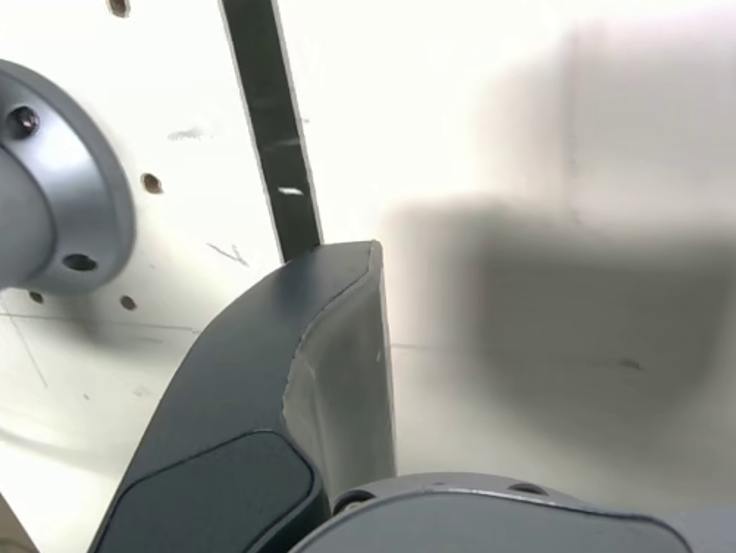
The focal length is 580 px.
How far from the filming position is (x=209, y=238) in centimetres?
24.4

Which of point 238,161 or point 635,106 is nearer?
point 635,106

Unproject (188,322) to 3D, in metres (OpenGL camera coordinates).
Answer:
(-0.085, -0.022, -0.272)

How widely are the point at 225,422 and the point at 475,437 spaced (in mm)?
197

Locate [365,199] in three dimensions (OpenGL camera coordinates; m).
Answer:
(-0.001, 0.028, -0.213)

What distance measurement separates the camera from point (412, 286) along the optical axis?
0.738 feet

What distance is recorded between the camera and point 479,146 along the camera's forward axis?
19.1 centimetres

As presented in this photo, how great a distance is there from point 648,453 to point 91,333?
0.271m

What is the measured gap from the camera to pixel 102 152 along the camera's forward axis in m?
0.233

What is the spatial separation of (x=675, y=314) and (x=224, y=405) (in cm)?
17.5

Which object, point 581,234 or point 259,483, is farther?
point 581,234

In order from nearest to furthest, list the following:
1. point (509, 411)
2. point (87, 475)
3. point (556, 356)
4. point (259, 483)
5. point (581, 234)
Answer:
1. point (259, 483)
2. point (581, 234)
3. point (556, 356)
4. point (509, 411)
5. point (87, 475)

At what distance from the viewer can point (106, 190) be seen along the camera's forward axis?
237mm

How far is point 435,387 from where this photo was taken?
9.72 inches

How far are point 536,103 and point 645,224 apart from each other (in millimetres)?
54

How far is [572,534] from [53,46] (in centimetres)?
24.5

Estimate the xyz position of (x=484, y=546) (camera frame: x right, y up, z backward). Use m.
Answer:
(0.011, -0.026, -0.054)

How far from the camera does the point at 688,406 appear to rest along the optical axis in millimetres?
214

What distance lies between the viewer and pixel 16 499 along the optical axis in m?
0.422

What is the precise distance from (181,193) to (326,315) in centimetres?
16.3

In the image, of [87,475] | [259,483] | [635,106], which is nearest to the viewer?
[259,483]

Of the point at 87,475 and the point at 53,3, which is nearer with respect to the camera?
the point at 53,3

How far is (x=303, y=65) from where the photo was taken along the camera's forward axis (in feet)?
0.642
